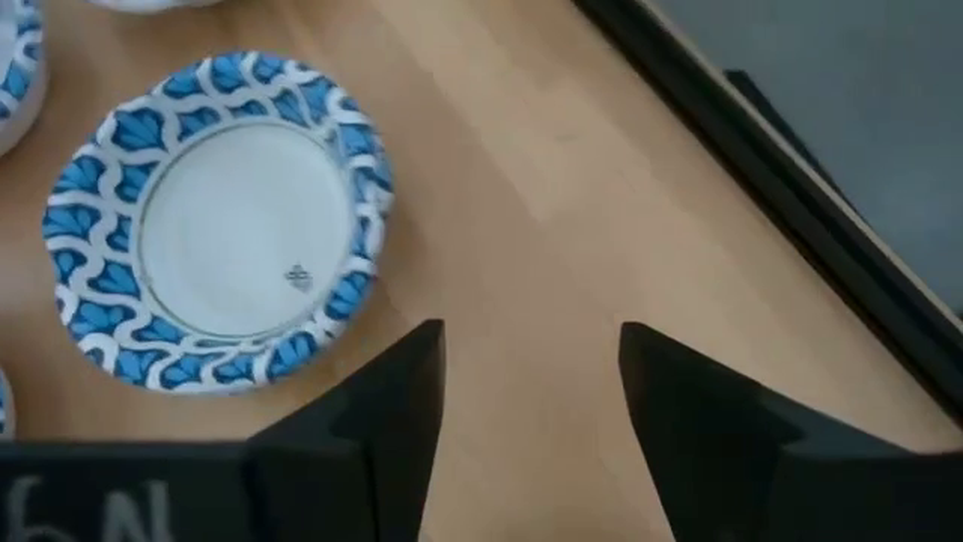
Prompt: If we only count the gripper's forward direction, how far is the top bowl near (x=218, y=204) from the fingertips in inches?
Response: 7 inches.

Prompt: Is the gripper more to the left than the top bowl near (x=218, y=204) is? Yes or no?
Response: No.

